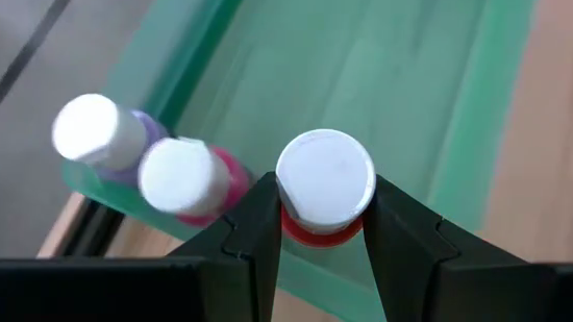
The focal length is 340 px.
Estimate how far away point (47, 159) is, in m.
1.199
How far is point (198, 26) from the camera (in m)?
0.220
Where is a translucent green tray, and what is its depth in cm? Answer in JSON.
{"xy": [356, 40], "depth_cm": 23.2}
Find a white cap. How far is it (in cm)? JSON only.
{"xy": [326, 175], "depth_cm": 8.8}
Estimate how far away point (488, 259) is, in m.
0.058
